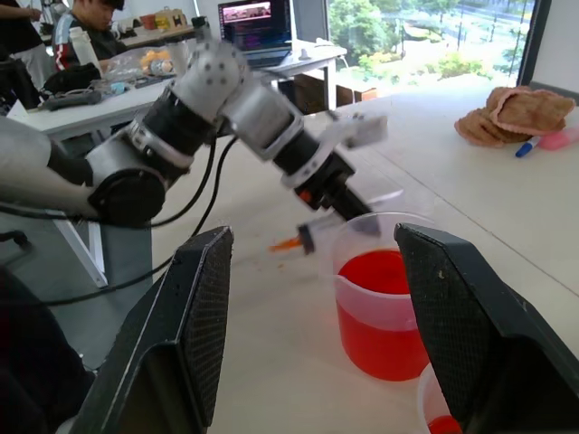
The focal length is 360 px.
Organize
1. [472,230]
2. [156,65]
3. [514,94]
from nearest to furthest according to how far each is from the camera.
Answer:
[472,230]
[514,94]
[156,65]

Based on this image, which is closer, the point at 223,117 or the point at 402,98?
the point at 223,117

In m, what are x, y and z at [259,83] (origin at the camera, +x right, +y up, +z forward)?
(-0.022, 0.117, 0.314)

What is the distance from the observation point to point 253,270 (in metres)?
0.401

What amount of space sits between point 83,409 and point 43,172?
11.71 inches

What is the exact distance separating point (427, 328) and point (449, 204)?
443 mm

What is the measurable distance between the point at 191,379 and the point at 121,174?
0.285 m

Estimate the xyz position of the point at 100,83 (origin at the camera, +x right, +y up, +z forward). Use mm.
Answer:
(-612, 444, 1186)

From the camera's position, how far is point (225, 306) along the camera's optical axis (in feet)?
0.288

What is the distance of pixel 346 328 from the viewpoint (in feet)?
0.929

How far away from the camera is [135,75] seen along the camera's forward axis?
1243 mm

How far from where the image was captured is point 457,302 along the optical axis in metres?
0.069

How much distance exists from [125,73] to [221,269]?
1.395m

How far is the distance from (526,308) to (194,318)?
0.059 metres

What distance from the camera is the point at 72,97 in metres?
1.084

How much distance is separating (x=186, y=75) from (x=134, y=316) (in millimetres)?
289

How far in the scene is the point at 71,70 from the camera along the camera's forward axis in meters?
1.159

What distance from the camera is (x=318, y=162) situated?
0.329m

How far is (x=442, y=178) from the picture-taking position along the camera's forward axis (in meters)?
0.537

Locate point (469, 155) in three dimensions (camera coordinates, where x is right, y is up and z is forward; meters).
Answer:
(0.306, 0.102, 0.588)

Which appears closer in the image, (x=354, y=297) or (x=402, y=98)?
(x=354, y=297)

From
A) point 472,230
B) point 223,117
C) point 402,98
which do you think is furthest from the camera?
point 402,98
